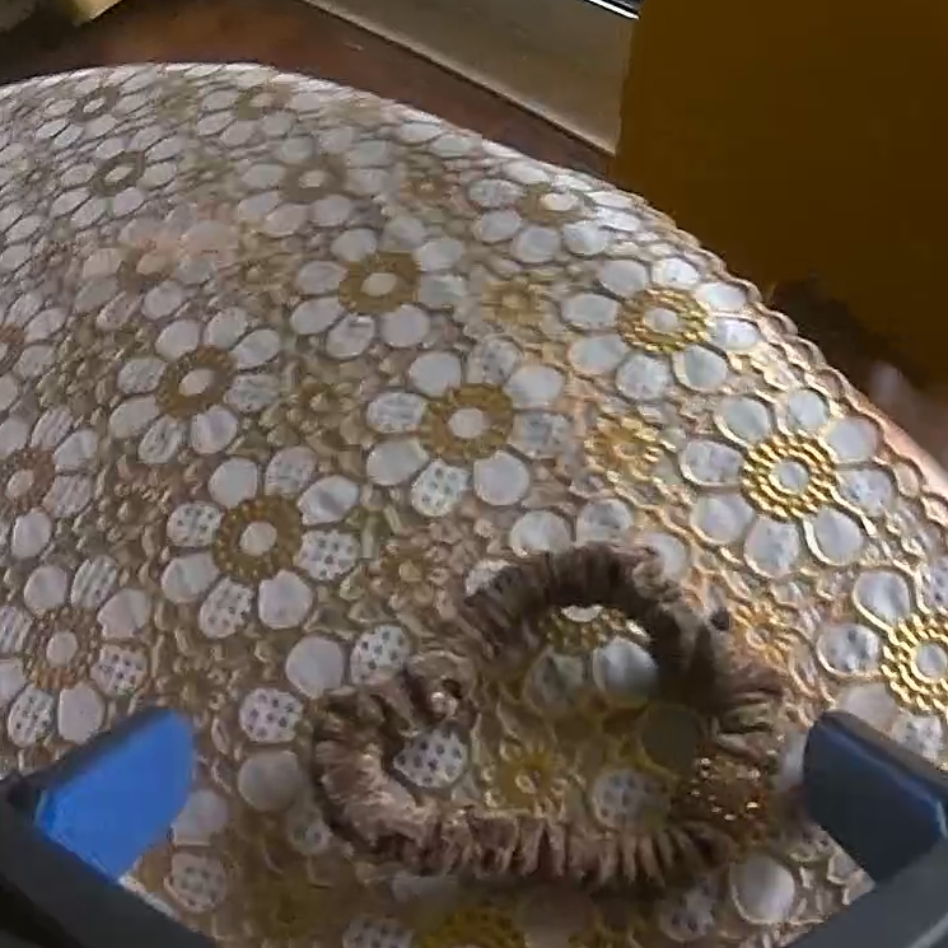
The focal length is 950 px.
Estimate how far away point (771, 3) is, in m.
0.392
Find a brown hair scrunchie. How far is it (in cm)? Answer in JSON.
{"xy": [364, 723], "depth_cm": 14.7}
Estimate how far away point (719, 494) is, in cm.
17.4
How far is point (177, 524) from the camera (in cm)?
18.4
